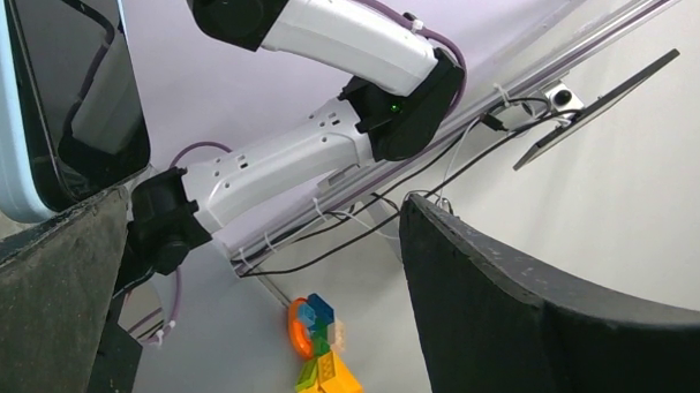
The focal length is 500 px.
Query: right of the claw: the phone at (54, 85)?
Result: no
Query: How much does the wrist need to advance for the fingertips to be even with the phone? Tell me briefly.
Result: Approximately 10 mm.
